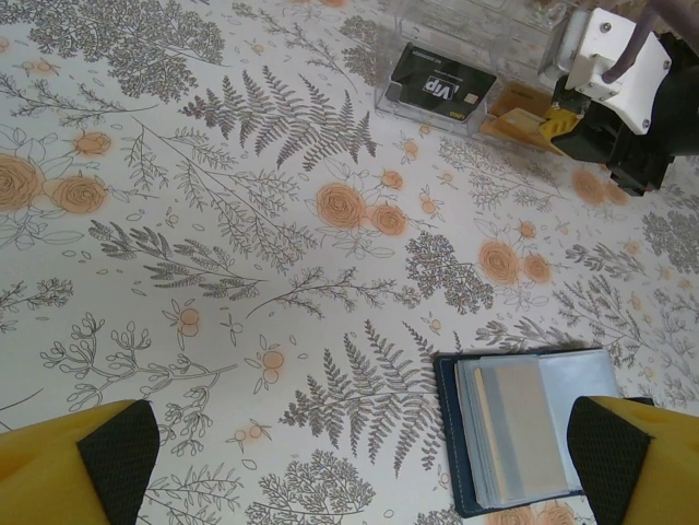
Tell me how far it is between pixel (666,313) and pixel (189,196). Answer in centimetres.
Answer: 45.7 cm or so.
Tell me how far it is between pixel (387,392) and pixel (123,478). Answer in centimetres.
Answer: 22.0 cm or so.
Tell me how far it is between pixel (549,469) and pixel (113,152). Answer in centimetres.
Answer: 36.9 cm or so.
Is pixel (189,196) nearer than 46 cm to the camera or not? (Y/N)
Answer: Y
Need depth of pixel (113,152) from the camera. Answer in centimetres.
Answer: Maybe 28.3 cm.
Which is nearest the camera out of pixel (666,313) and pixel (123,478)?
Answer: Pixel (123,478), by the look of it.
